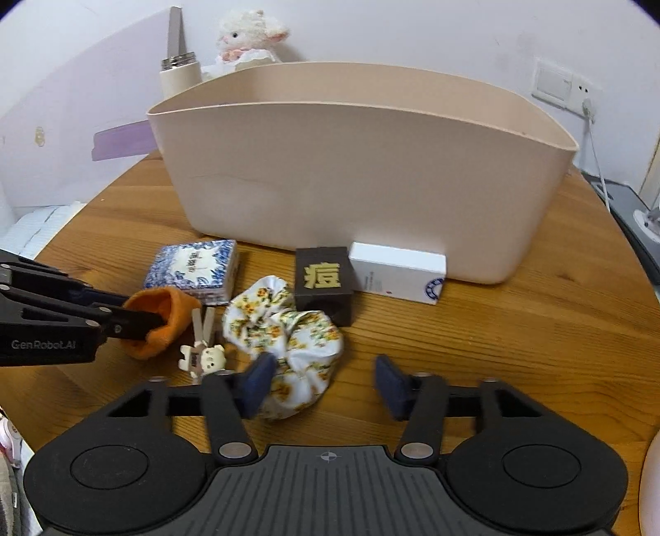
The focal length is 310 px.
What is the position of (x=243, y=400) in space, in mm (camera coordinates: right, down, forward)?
(-28, 36, 92)

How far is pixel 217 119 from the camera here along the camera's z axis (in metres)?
0.144

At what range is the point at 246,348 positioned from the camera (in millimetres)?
159

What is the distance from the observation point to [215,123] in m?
0.146

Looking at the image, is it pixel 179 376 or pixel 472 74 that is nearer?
pixel 179 376

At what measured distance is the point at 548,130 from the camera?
16.2 cm

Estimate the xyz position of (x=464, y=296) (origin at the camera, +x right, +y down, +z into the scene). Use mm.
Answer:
(91, 5, 197)

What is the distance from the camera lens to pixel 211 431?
0.063 meters

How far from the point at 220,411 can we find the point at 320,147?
5.07 inches

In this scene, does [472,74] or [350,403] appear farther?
[472,74]

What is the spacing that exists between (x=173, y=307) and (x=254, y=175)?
92 mm

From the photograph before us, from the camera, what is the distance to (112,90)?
1.683 feet

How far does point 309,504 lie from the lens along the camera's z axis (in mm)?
43

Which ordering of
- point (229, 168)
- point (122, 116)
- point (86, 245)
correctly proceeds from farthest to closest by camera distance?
1. point (122, 116)
2. point (86, 245)
3. point (229, 168)

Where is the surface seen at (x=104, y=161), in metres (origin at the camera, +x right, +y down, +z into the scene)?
(-0.659, -0.369, 0.657)

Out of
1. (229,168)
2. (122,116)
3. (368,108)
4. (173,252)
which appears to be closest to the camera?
(368,108)

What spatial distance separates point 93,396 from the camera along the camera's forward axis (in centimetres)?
14.3

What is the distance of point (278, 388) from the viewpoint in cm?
13.8

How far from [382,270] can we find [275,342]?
0.075 metres

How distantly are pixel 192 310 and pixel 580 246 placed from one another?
35.0 centimetres

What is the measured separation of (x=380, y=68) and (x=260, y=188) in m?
0.207

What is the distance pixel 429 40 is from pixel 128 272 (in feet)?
2.028
